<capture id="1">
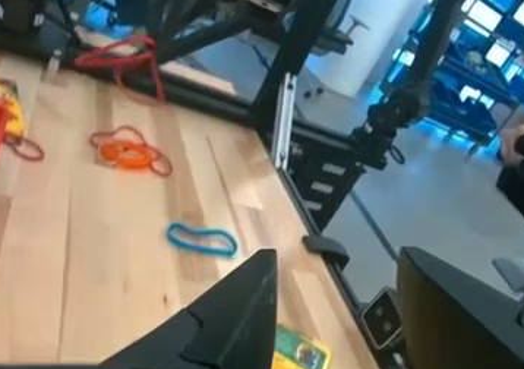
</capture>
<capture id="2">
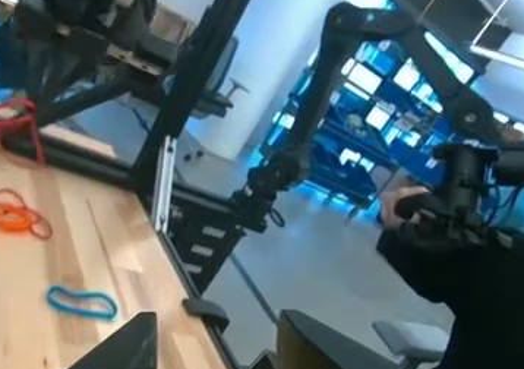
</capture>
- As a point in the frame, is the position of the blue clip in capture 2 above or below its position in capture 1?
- Below
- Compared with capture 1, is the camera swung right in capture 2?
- Yes
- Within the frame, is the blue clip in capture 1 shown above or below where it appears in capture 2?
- Above
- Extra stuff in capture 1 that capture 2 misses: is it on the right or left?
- Left
